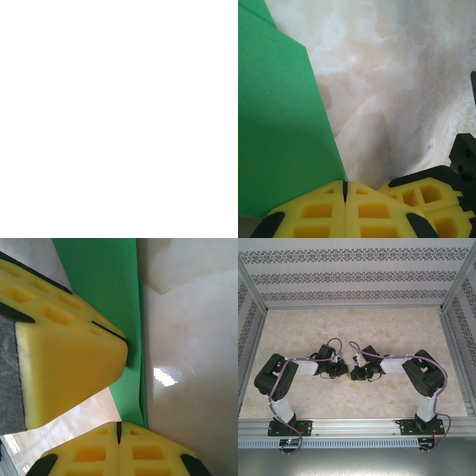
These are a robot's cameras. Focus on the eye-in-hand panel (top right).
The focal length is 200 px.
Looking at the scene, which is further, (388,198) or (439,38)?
(439,38)

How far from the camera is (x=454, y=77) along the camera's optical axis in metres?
0.205

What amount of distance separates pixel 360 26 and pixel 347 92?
2.9 cm

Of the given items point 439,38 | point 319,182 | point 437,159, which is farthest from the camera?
point 437,159

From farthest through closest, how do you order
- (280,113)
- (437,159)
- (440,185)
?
(437,159)
(440,185)
(280,113)

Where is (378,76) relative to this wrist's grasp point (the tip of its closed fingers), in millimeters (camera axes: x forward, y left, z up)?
(11, -17, 57)

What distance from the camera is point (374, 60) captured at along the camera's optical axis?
0.098 meters

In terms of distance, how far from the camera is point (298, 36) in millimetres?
65

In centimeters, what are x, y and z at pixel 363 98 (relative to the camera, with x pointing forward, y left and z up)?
(9.9, -0.3, 1.0)

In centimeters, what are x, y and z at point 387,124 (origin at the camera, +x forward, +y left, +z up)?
(12.4, -1.9, -0.3)

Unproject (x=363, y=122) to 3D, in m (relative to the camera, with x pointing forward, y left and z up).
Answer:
(0.104, -0.003, -0.002)

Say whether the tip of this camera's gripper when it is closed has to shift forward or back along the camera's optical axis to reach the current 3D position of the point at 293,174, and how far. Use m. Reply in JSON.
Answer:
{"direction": "back", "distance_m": 0.023}

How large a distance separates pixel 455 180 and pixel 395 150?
4.2 centimetres

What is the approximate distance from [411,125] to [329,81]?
91 mm

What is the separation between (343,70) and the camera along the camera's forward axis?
0.084 meters

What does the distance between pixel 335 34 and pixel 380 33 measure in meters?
0.030

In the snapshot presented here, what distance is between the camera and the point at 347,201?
0.071 meters

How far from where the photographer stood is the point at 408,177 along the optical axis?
123 millimetres

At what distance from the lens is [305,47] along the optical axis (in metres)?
0.068

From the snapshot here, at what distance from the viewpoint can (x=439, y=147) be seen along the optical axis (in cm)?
22.6

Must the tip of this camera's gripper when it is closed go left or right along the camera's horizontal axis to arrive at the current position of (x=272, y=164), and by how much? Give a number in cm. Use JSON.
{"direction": "left", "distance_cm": 2.2}

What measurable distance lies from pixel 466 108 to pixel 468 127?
58mm

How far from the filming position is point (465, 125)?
30.3 cm

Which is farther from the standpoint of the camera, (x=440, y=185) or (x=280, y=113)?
(x=440, y=185)

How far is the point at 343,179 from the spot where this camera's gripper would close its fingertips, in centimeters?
0.6

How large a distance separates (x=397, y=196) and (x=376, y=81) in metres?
0.067

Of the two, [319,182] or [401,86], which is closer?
[319,182]
